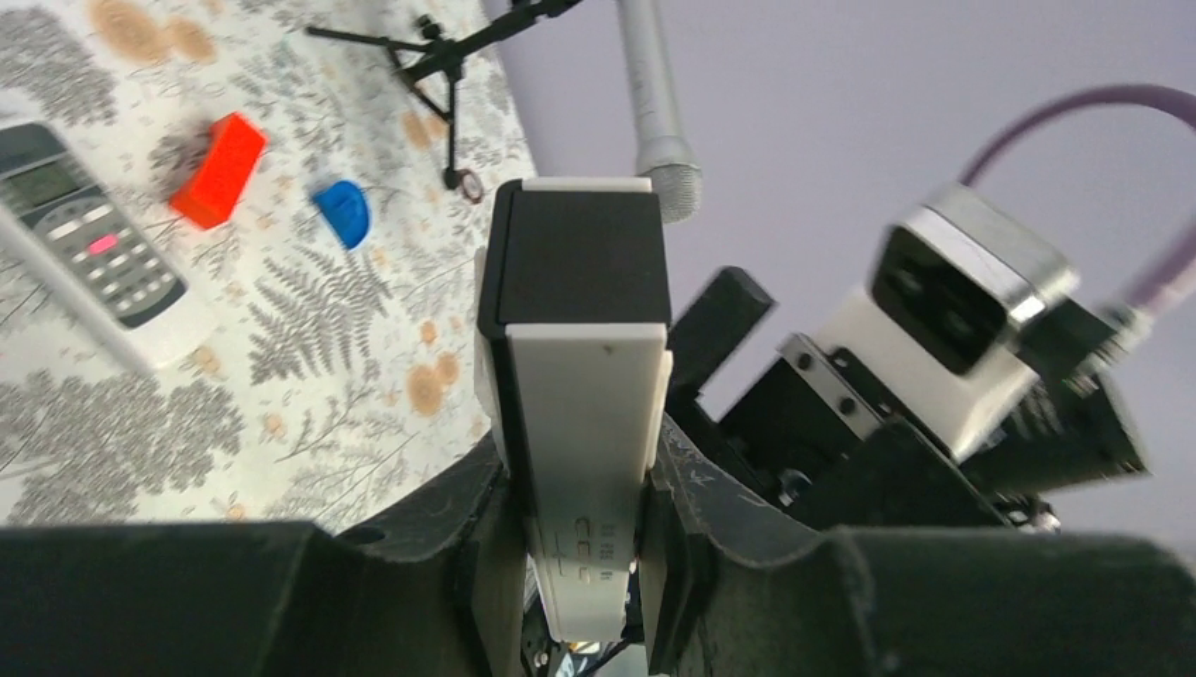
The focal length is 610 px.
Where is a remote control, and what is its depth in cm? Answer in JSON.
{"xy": [68, 232], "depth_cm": 29.6}
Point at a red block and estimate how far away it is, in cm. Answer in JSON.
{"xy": [205, 198], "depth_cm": 35.8}
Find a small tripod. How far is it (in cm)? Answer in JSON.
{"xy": [446, 52], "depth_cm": 56.2}
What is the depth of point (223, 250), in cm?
38.8
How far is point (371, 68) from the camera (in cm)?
56.3
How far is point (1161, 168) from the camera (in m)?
0.63
